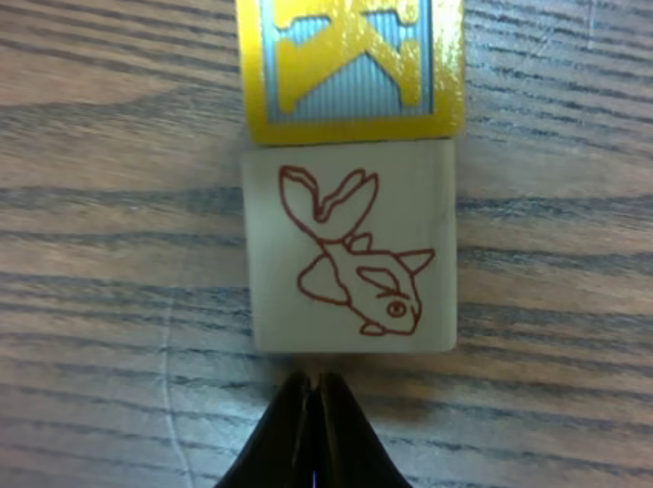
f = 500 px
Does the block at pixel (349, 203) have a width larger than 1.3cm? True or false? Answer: True.
